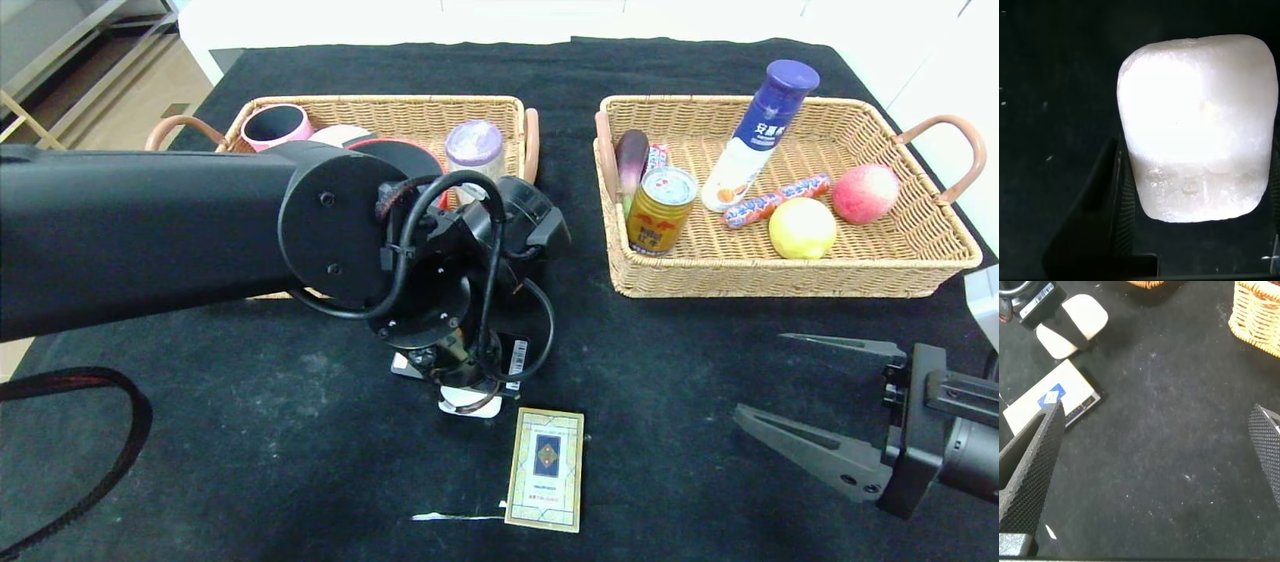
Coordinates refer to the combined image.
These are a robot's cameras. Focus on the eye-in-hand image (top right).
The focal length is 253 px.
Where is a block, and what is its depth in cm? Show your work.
Location: (1197, 128)
Opposite edges: (1124, 137), (1274, 122)
Span in the image = sqrt((1274 - 1124)^2 + (137 - 122)^2) = 151 px
Actual span: about 6.2 cm
Depth = focal length * actual span / span in the image = 253 * 6.2 / 151 = 10.4 cm
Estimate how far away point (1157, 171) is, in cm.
11.0
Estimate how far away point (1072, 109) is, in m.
0.111
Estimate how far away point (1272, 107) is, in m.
0.099
